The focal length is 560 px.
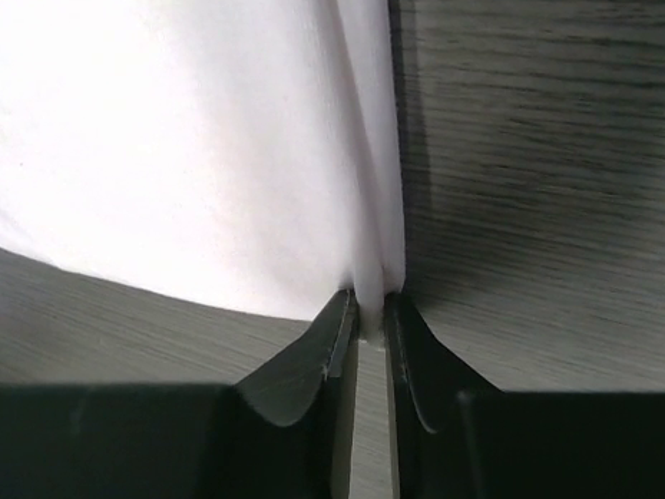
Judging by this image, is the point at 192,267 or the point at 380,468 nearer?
the point at 192,267

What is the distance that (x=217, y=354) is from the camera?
22.2cm

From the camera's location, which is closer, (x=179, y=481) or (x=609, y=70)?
(x=179, y=481)

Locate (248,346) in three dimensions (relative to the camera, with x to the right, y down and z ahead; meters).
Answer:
(-0.030, 0.035, 0.206)

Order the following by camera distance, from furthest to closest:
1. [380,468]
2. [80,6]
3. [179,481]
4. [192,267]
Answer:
1. [380,468]
2. [192,267]
3. [80,6]
4. [179,481]

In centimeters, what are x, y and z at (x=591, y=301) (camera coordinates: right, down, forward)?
(5.6, 1.1, 11.7)

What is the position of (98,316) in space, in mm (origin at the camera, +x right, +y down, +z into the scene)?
(-103, 29, 258)

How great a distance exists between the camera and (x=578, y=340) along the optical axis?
125mm

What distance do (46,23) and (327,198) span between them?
0.079 metres

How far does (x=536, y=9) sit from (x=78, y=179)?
14.3 cm

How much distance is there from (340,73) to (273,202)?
4.2 cm

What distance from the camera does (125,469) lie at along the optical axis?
3.3 cm

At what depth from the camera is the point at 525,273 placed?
4.76 inches

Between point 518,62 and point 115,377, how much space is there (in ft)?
0.866

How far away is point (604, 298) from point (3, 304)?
30.5cm

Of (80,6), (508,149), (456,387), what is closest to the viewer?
(456,387)

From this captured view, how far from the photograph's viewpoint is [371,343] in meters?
0.156

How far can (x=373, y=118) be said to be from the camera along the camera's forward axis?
11.1 centimetres

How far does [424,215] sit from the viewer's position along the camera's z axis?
0.412 feet

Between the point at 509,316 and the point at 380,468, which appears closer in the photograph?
the point at 509,316

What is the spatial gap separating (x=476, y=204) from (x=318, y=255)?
0.045 m

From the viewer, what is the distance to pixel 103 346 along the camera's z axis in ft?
0.907

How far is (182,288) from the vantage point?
0.617 ft
